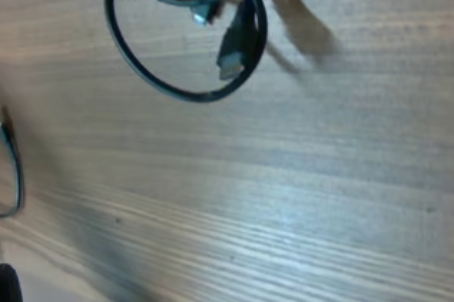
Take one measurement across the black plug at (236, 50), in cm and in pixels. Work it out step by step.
Physical size ~ 4.9 cm
Edges: (227, 81), (252, 3)
Size in pixels = sqrt((252 - 227)**2 + (81 - 3)**2) = 82 px
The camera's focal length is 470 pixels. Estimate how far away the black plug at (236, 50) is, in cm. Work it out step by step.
Distance = focal length * physical size / size in pixels = 470 * 4.9 / 82 = 28.1 cm
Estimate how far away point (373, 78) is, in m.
0.25
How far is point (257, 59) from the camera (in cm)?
26.7
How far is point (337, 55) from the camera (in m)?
0.26
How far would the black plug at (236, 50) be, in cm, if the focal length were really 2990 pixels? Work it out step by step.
Distance = focal length * physical size / size in pixels = 2990 * 4.9 / 82 = 178.7 cm
